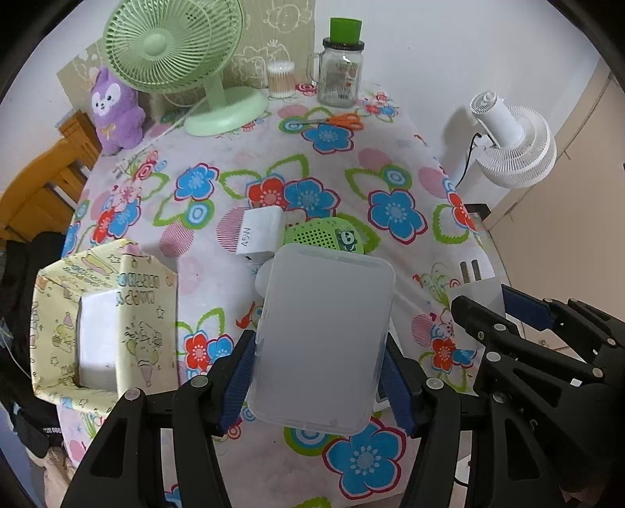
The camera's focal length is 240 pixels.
1. what is distance of the surface at 464,128 to the camera
(Unit: cm) Answer in JSON.
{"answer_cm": 59.3}
2. closer to camera: the surface at 308,266 or the surface at 390,457? Answer in JSON.
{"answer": "surface at 308,266"}
3. What's the camera depth reading for the surface at 380,194 in cm? Answer in JSON.
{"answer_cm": 30.1}
4. I'm checking: the surface at 124,306 further than 8.3cm from the camera? Answer in JSON.
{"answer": true}
5. how far away is the surface at 143,163 from the camera in this shot
(Unit: cm) Answer in JSON.
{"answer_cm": 33.0}
6. Taking depth into account, what's the distance between the surface at 380,194 and the surface at 390,457 in cm? Answer in JSON.
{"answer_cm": 31.7}
7. How far does the camera sit from the surface at 141,111 in cm? Answer in JSON.
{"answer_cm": 31.3}
8. Please compute the straight-line distance between the surface at 143,163 and the surface at 141,111. (Unit: cm) Answer in JSON.
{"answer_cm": 13.5}
